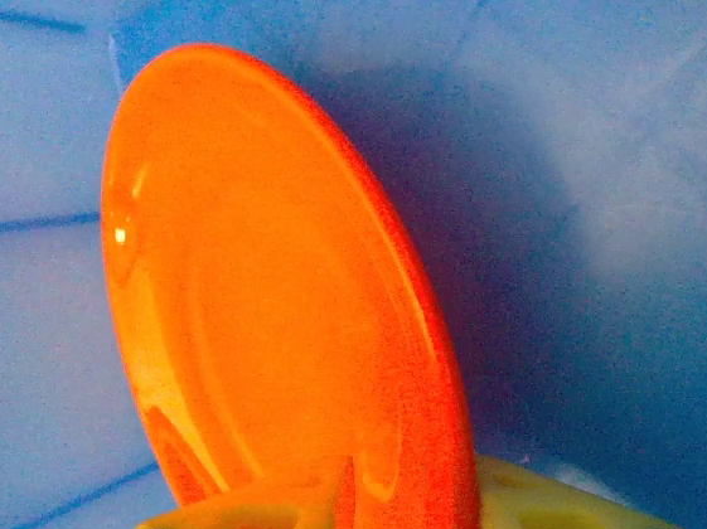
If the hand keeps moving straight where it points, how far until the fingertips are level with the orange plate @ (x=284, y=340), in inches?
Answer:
Counting only the direction the gripper points, the orange plate @ (x=284, y=340) is ahead of the jaw tips by 1.9 in.
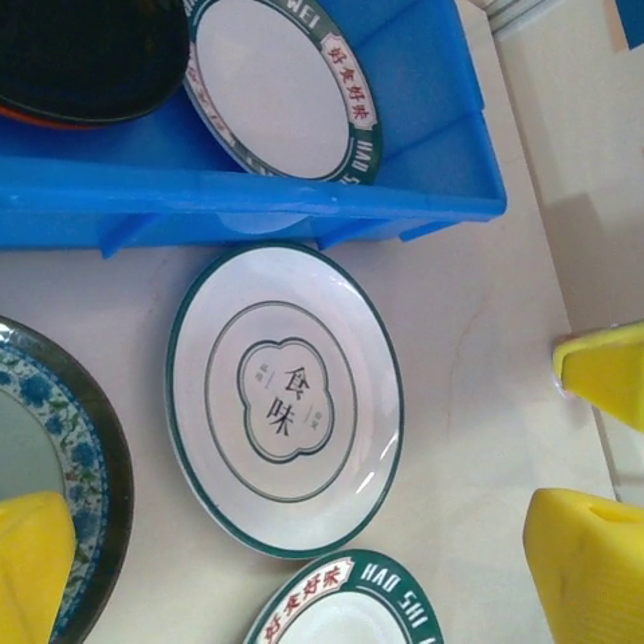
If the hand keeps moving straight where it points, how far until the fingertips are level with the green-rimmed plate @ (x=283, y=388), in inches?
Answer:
Counting only the direction the gripper points, the green-rimmed plate @ (x=283, y=388) is ahead of the jaw tips by 7.7 in.
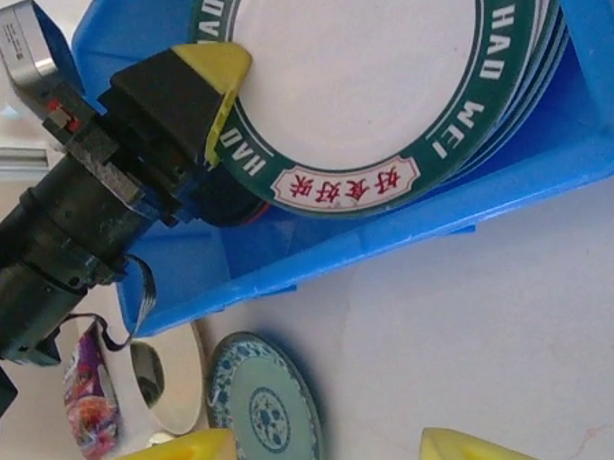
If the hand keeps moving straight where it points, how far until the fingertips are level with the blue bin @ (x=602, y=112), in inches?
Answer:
Counting only the direction the gripper points, the blue bin @ (x=602, y=112) is ahead of the jaw tips by 3.2 in.
